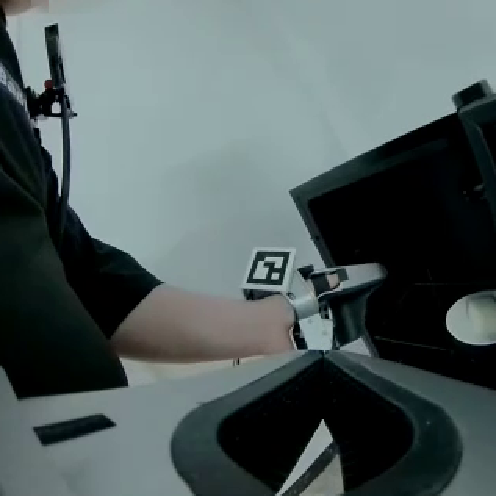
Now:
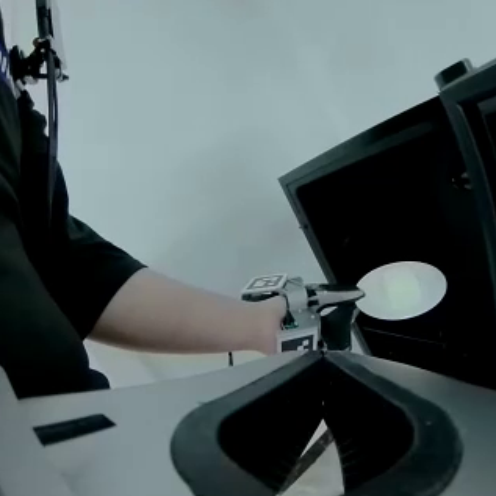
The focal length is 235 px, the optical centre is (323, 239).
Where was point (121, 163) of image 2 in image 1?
[128, 175]
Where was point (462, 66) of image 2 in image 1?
[480, 88]
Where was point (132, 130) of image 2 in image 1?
[138, 142]
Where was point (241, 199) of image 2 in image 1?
[249, 210]
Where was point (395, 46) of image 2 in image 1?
[398, 56]
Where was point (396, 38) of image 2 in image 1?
[399, 49]
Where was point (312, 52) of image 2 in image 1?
[315, 63]
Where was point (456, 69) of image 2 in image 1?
[473, 91]
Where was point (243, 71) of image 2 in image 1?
[247, 82]
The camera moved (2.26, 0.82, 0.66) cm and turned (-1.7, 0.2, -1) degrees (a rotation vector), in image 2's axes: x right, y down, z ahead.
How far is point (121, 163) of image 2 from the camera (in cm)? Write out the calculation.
Same point in image 1: (128, 175)
Lens distortion: too large to triangulate
Depth by eye ≈ 53.7 cm
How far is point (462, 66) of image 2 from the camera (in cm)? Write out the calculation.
Same point in image 1: (480, 88)
Lens distortion: too large to triangulate
Depth by eye ≈ 14.7 cm
